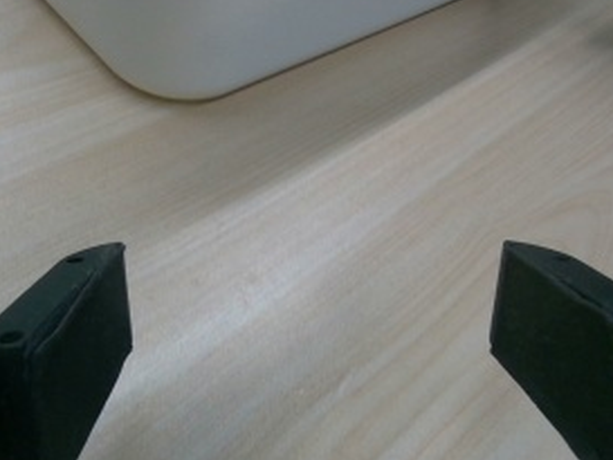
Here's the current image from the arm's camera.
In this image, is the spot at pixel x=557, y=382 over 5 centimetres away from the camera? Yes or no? Yes.
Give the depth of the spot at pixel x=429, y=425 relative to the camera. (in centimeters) Approx. 13.7 centimetres.
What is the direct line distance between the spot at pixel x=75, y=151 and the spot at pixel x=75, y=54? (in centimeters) Approx. 4.9 centimetres.
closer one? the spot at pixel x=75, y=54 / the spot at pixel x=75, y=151 The spot at pixel x=75, y=151.
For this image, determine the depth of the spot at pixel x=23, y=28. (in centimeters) Approx. 18.2 centimetres.
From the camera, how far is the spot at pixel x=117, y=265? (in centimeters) Approx. 8.5 centimetres.
